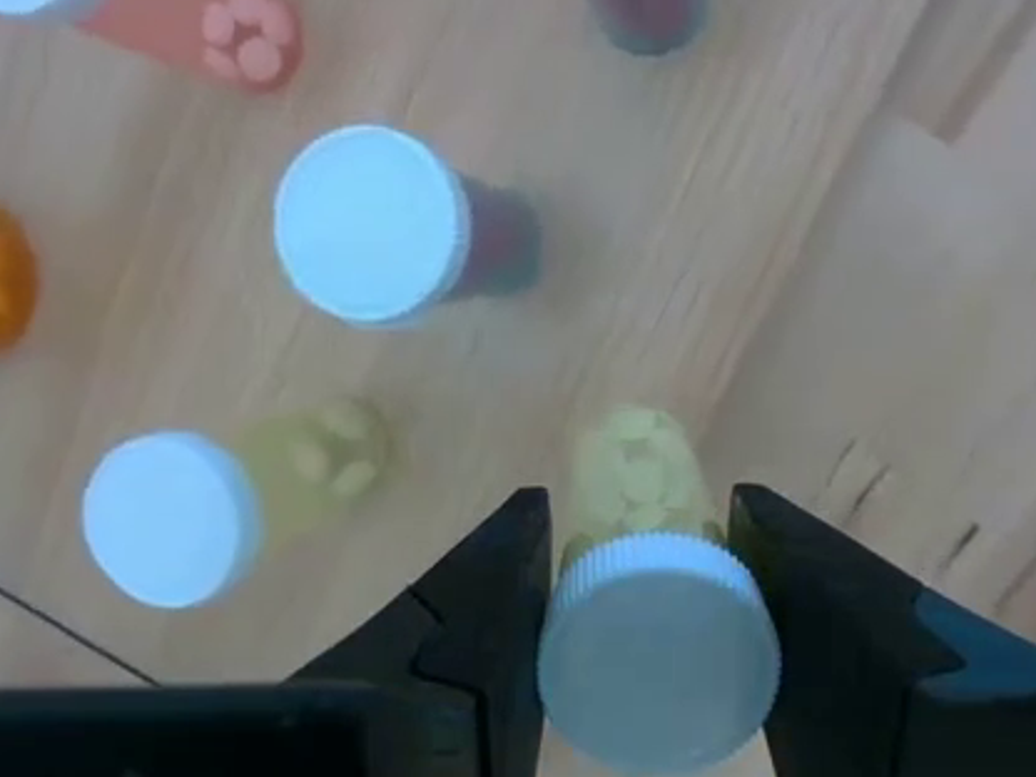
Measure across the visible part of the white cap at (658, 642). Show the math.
Actual size ≈ 2.5 cm
Opposite edges: (658, 534), (658, 773)
Apparent size = 773 − 534 = 239 px
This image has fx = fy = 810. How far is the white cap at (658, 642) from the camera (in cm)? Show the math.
Depth = focal length × actual size ÷ apparent size = 810 × 2.5 ÷ 239 = 8.5 cm
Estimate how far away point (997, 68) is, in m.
0.188
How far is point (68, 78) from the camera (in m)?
0.182
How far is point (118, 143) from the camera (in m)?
0.182
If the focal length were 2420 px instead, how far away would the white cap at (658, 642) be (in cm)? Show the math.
Depth = focal length × actual size ÷ apparent size = 2420 × 2.5 ÷ 239 = 25.3 cm
